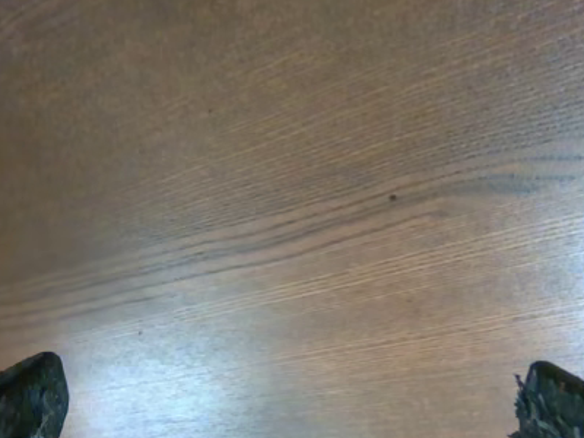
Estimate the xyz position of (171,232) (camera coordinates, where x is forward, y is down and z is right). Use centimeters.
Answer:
(29.6, 0.9, -7.5)

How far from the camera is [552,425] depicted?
8.4 centimetres

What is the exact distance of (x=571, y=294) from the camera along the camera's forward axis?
0.811 feet

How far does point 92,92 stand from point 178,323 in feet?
0.52

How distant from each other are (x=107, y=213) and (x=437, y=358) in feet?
0.73

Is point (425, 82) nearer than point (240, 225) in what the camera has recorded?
Yes

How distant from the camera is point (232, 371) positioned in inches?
13.09

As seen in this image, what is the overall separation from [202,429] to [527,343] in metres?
0.24

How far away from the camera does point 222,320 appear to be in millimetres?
315

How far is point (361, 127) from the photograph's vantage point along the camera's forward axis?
0.24 meters

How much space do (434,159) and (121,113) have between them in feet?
0.57

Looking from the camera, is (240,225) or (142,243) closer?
(240,225)

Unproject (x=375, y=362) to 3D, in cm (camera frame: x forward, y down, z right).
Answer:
(29.8, 9.0, 5.3)

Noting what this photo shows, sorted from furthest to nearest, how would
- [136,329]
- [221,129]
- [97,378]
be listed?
[97,378] > [136,329] > [221,129]

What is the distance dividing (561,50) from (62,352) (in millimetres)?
384

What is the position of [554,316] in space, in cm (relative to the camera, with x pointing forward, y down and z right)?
(25.5, 5.3, 14.2)

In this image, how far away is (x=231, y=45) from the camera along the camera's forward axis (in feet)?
0.78

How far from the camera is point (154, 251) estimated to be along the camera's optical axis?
30.6 centimetres

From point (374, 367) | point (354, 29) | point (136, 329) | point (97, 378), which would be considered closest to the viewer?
point (354, 29)

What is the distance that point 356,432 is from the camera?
1.076 ft

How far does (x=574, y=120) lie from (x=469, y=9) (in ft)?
0.23

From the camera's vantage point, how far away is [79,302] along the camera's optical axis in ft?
1.12

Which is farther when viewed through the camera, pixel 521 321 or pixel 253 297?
pixel 253 297
